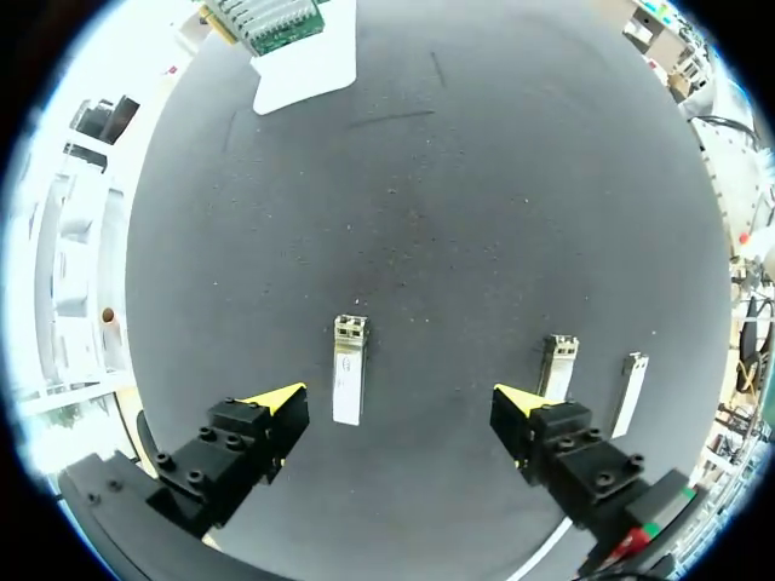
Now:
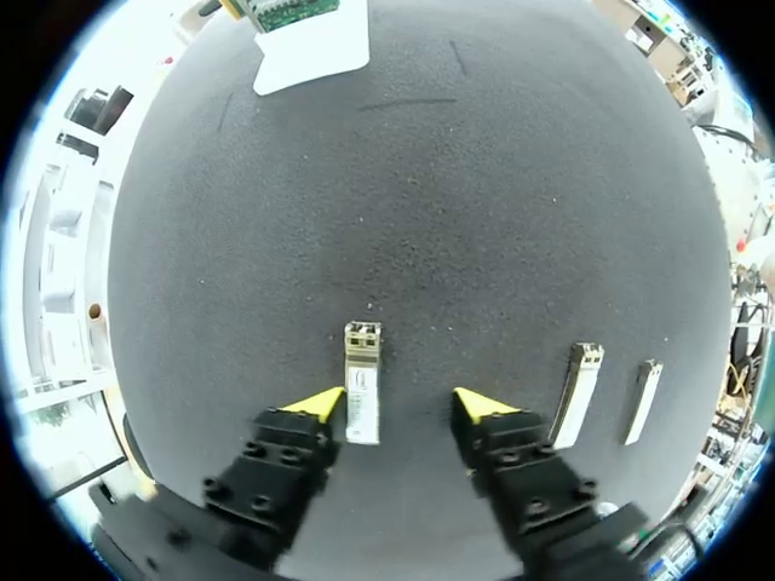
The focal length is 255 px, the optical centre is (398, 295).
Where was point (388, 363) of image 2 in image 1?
[373, 351]
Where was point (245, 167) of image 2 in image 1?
[248, 182]
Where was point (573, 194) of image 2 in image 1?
[547, 194]
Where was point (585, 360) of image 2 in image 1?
[558, 351]
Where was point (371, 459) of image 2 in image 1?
[360, 441]
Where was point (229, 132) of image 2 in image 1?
[233, 149]
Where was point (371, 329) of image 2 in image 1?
[357, 322]
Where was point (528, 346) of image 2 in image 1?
[502, 338]
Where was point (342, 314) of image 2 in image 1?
[333, 309]
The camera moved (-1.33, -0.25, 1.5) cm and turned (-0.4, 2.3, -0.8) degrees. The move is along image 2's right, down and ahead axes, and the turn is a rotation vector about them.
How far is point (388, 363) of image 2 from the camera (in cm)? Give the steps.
Match in image 1: (373, 351)
Lens distortion: small
Without the rotation = (373, 351) rotated by (0.4, -2.3, 0.8) degrees = (362, 349)
Shift in x = 362 - 388 = -26 px
Pixels from centre = 362 - 398 = -36 px
Depth = (focal length * move right - pixels from centre * move ahead) / shift = (255 * (-1.33) - (-36) * 1.5) / (-26) = (-339.15 - (-54)) / (-26) = -285.15 / (-26) = 11.0 cm
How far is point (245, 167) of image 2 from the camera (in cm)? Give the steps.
Match in image 1: (248, 182)
Lens distortion: too large to triangulate
Depth ≈ 11.4 cm
